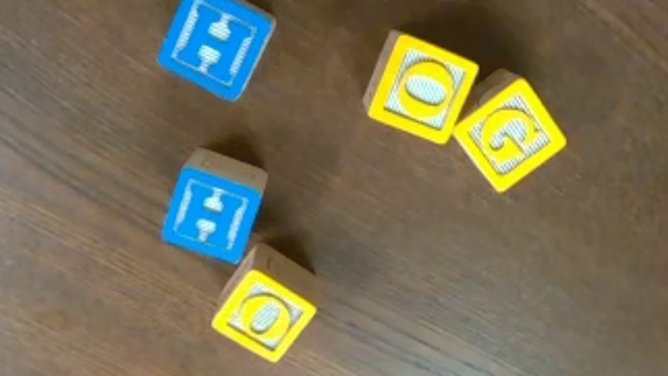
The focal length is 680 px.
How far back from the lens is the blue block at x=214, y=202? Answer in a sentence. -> The camera sees the blue block at x=214, y=202 at a depth of 9.6 inches.
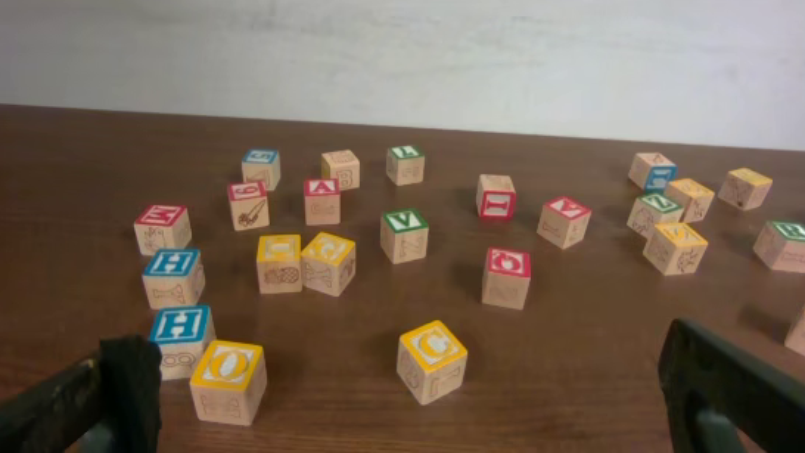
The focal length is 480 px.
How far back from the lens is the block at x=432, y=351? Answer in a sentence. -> The camera sees the block at x=432, y=351 at a depth of 10.9 inches.
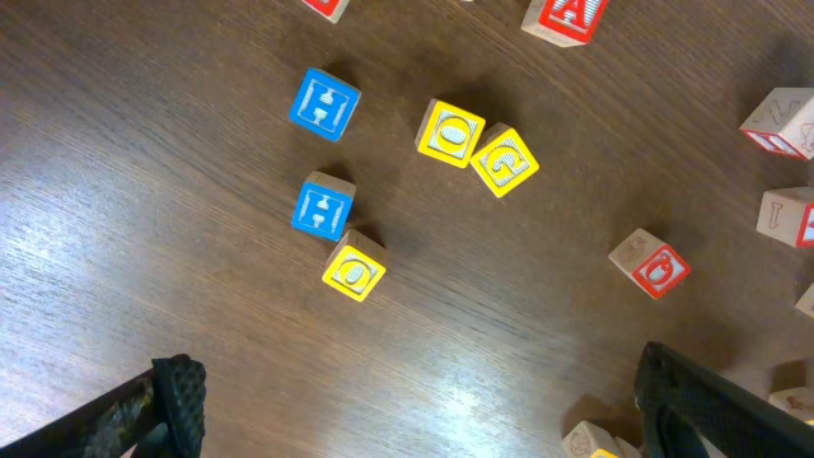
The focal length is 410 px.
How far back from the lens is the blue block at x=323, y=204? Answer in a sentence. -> The camera sees the blue block at x=323, y=204 at a depth of 9.6 inches.
